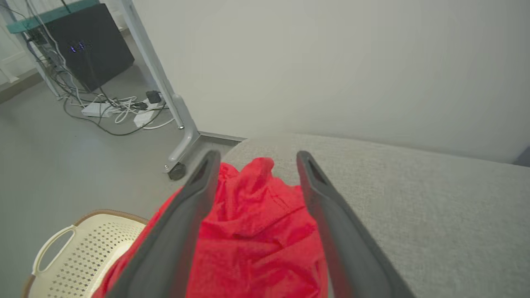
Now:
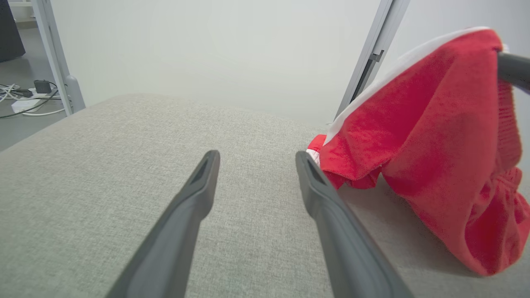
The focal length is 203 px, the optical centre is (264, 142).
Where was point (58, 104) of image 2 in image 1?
[169, 113]
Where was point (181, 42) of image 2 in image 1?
[295, 40]
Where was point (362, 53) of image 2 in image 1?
out of view
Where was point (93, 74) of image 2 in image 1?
[195, 91]
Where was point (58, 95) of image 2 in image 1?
[167, 103]
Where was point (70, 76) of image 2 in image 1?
[175, 94]
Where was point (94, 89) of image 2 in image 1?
[198, 106]
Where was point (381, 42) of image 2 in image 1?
out of view
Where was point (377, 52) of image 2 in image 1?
out of view
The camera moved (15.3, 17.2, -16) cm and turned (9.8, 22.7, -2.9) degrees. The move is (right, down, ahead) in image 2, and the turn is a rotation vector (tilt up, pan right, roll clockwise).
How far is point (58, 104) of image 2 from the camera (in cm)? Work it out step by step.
Match in image 1: (169, 113)
Lens distortion: too large to triangulate
Depth: about 104.2 cm
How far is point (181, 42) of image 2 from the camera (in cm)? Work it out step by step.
Match in image 1: (295, 40)
Lens distortion: small
Corrected for the turn = (295, 40) rotated by (-9.8, -22.7, 2.9) degrees = (218, 79)
Disparity in x = 218 - 181 = 37 px
Pixels from centre = 218 - 264 = -46 px
Depth = (focal length * move right - pixels from centre * move ahead) / disparity = (203 * 15.3 - (-46) * (-16)) / 37 = (3105.9 - 736) / 37 = 2369.9 / 37 = 64.1 cm
